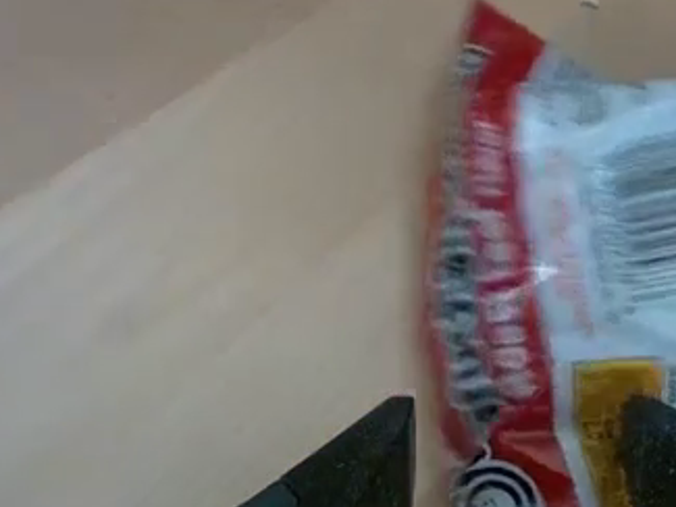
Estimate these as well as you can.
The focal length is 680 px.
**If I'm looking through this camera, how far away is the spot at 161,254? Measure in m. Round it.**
It's about 0.14 metres away.

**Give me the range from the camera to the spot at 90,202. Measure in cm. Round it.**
15 centimetres, roughly.

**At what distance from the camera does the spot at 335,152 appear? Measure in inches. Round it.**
It's about 6 inches away.

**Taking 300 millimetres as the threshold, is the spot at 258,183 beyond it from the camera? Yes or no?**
No

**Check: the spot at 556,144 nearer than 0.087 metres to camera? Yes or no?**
No

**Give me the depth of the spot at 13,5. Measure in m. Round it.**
Close to 0.17 metres.

